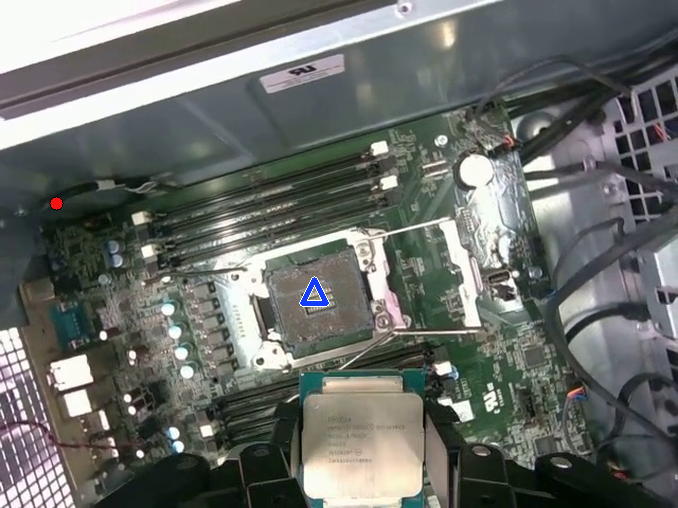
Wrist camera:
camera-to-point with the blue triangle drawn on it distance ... 26.2cm.
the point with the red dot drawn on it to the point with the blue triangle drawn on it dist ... 14.7cm.
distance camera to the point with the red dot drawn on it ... 21.4cm.
